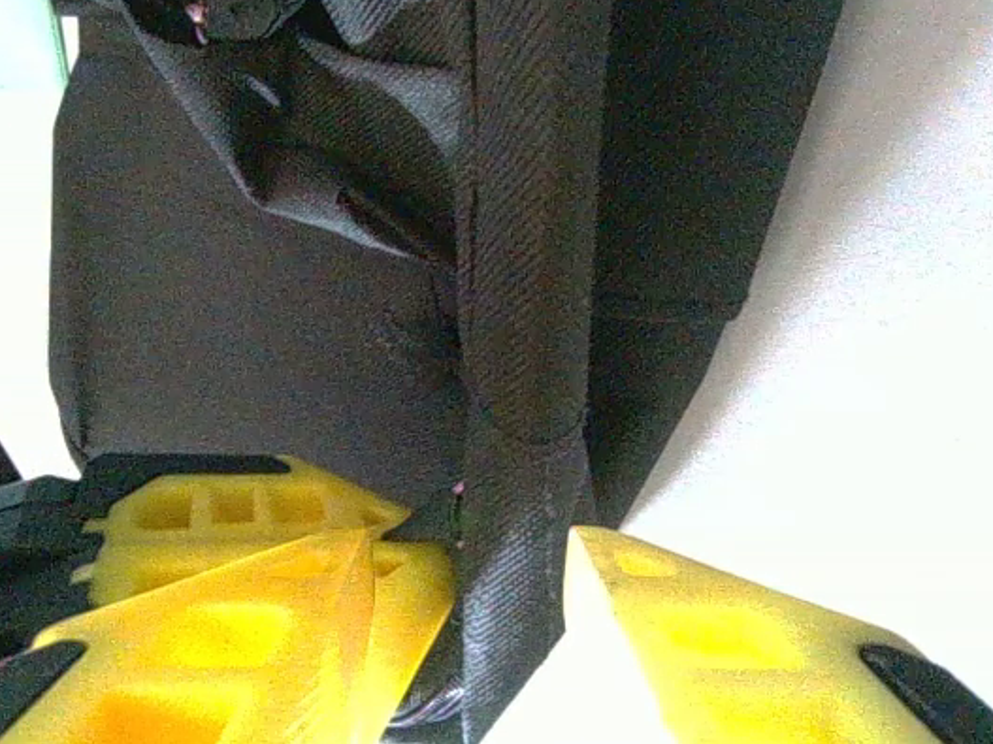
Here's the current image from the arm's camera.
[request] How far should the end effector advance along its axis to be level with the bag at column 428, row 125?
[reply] Approximately 9.5 cm.
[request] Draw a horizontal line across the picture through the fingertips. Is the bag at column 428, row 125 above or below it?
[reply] Above.
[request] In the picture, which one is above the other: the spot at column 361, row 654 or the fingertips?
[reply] The fingertips.
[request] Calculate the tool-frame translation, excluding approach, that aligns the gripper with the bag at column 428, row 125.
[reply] Left 0.9 cm, then up 3.3 cm.
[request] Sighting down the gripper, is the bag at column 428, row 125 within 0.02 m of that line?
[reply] No.
